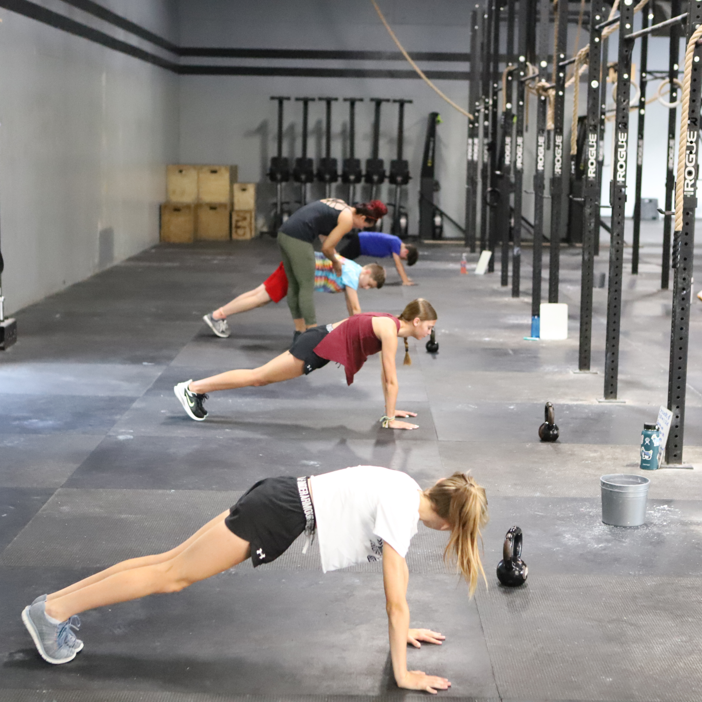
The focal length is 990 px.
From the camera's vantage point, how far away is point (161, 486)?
475cm

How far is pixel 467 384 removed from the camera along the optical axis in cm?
708

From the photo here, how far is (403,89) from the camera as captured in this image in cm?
1906

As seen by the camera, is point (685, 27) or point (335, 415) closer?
point (685, 27)

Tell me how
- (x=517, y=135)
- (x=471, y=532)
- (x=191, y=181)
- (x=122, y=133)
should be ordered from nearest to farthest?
(x=471, y=532), (x=517, y=135), (x=122, y=133), (x=191, y=181)

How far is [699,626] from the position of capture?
337 cm

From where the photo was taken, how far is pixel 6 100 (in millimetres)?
9328

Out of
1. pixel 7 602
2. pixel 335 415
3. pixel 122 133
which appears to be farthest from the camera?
pixel 122 133

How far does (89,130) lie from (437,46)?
882cm

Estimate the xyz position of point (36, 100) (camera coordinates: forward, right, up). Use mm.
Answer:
(10242, -3264, 2605)

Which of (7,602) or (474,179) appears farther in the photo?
(474,179)

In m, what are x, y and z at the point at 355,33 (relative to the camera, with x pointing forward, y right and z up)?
(18.95, 0.09, 6.09)

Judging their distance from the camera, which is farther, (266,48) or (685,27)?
(266,48)

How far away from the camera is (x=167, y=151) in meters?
17.9

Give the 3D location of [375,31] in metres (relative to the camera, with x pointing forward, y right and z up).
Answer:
(18.95, 0.47, 6.13)

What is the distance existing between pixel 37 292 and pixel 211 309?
1.88m

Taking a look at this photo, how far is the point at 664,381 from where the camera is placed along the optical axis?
23.6 feet

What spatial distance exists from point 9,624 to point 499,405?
3.85 meters

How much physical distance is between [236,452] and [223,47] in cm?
1518

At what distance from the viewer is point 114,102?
13.7 m

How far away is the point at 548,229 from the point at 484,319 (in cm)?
985

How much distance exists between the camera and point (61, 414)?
6031mm

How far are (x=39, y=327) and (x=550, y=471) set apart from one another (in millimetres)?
5625
